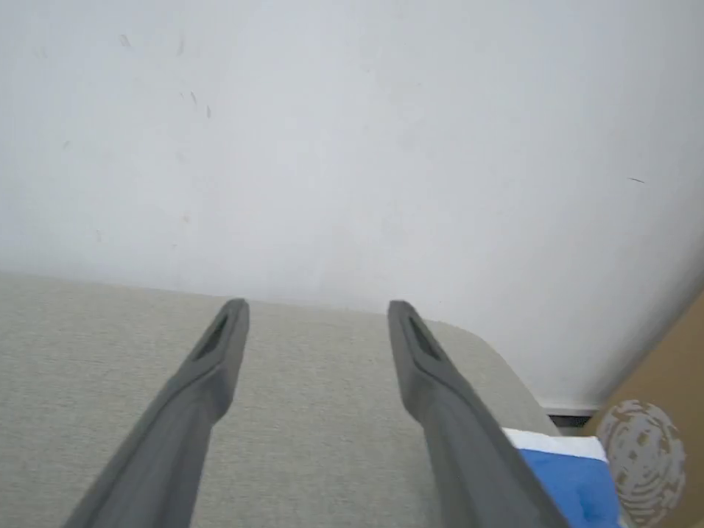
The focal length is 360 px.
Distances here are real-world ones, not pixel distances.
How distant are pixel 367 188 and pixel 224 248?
0.23m

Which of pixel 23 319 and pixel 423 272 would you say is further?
pixel 423 272

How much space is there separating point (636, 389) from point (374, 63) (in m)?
0.76

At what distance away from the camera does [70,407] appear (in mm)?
245

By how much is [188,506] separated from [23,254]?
61.9 cm

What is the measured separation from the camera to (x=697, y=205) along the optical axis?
2.078 feet

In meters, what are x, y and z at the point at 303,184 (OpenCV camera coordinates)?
(-0.068, -0.111, 0.503)

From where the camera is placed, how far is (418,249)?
0.59 metres

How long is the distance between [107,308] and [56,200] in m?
0.22

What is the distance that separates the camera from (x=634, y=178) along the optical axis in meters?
0.59

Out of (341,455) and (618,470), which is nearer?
(341,455)

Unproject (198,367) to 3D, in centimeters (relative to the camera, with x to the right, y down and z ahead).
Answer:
(-3.5, 2.4, 8.1)

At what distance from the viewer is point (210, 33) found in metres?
0.39

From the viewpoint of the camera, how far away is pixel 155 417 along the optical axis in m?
0.07

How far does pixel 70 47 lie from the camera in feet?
1.22

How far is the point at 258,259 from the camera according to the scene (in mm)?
553

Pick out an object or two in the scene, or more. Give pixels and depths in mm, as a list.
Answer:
- garment [574,481]: 273 mm

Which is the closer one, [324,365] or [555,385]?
[324,365]
